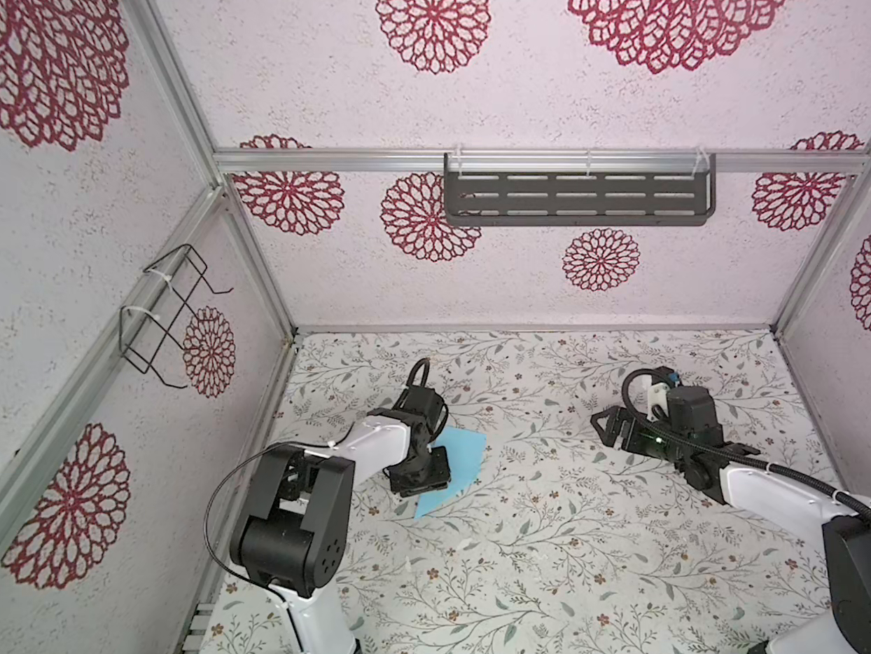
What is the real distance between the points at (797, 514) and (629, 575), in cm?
39.3
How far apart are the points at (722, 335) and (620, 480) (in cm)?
48.5
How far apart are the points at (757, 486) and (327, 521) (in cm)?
47.1
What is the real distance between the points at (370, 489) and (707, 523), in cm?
61.8
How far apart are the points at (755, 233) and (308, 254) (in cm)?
94.9
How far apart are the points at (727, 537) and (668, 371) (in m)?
0.327
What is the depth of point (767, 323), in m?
1.287
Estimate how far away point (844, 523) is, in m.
0.474
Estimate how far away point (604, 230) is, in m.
1.094
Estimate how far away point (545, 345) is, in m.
1.216
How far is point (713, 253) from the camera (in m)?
1.140
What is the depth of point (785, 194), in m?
1.028
